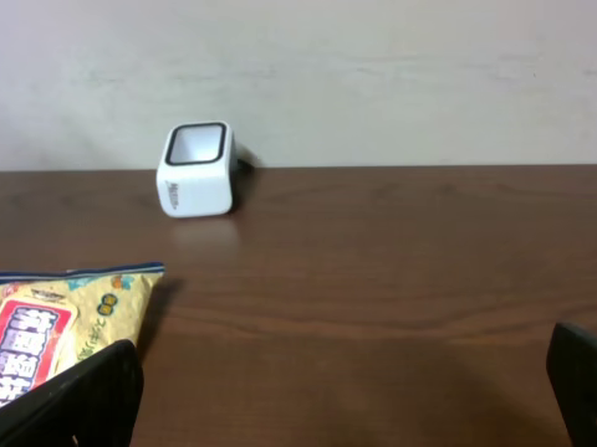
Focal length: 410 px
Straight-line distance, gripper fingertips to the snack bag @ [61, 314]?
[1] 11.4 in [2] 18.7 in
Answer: 1
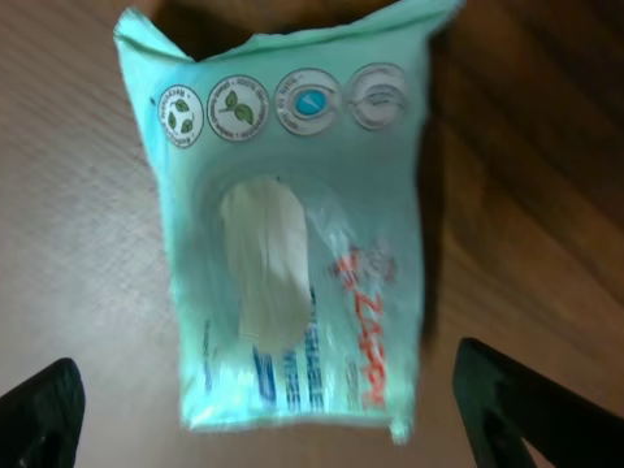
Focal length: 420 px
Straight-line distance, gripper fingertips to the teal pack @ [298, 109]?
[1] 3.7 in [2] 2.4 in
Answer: 2
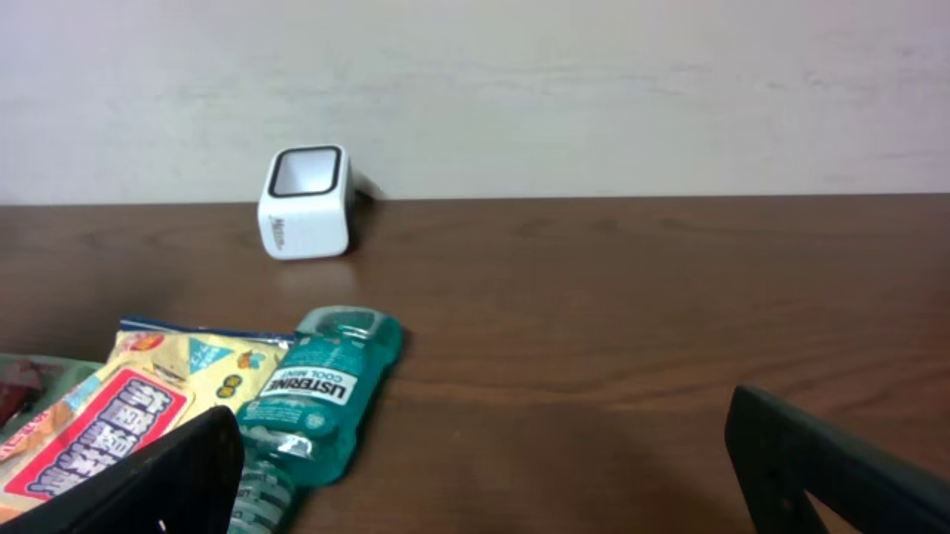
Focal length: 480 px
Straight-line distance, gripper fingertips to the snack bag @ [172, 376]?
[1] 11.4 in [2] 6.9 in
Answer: 1
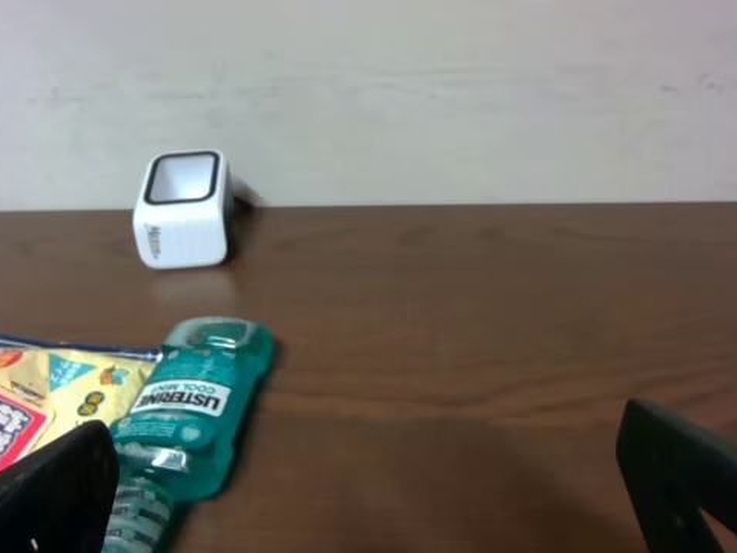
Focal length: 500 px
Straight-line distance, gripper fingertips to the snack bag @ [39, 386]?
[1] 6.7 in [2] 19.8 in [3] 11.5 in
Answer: 3
